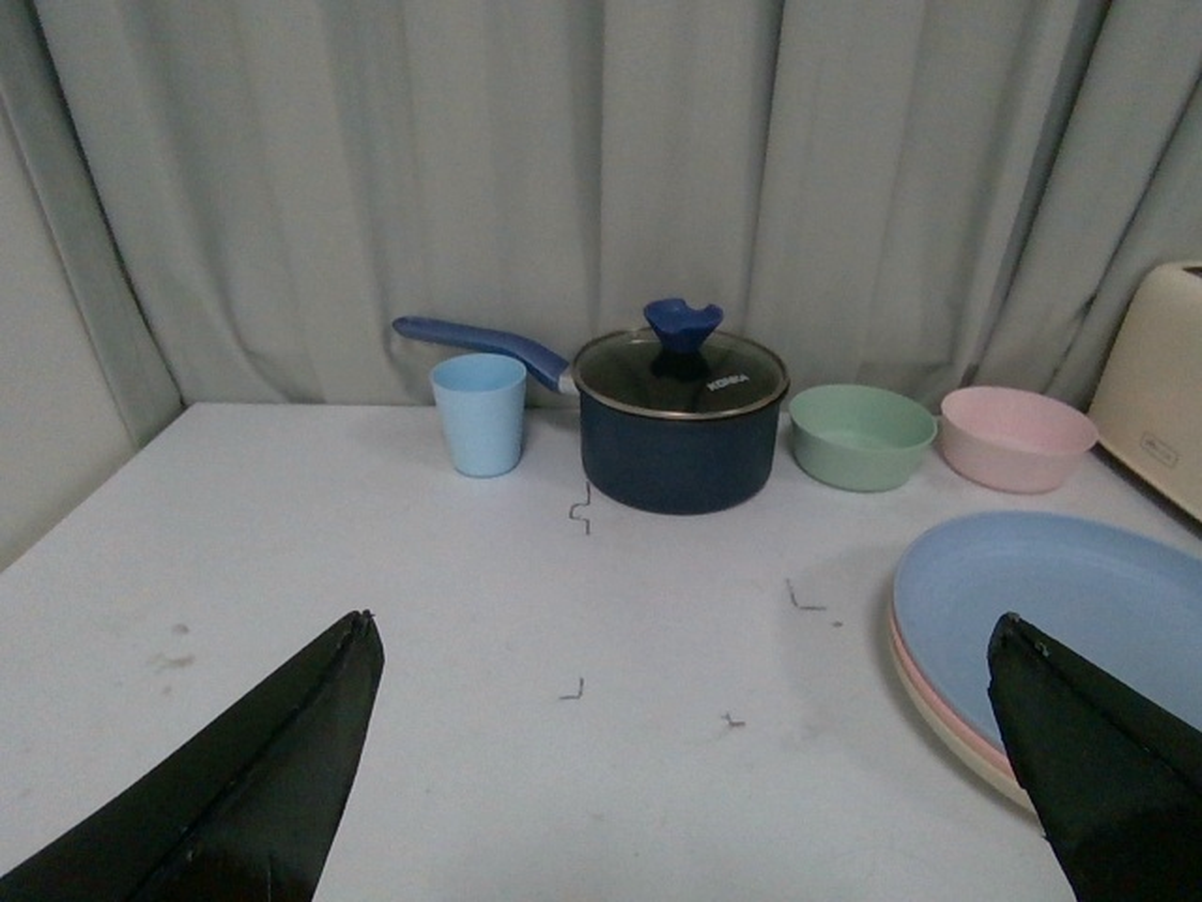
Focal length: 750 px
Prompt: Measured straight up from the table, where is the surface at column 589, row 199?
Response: It's 8.2 inches up.

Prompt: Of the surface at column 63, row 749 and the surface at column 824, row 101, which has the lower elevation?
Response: The surface at column 63, row 749 is lower.

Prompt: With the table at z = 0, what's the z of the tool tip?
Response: I'd estimate 10.3 inches.

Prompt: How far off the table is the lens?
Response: It's 13.0 inches up.

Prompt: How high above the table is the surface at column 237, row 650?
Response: Its height is 0.0 inches.

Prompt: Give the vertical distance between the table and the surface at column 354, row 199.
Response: It's 8.2 inches up.

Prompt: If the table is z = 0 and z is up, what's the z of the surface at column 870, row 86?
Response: Its height is 11.5 inches.

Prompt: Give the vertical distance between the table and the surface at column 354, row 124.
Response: Its height is 10.4 inches.

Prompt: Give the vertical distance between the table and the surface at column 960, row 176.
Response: It's 8.9 inches up.

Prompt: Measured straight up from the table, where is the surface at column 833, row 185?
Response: It's 8.7 inches up.

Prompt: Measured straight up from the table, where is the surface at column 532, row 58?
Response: Its height is 12.1 inches.

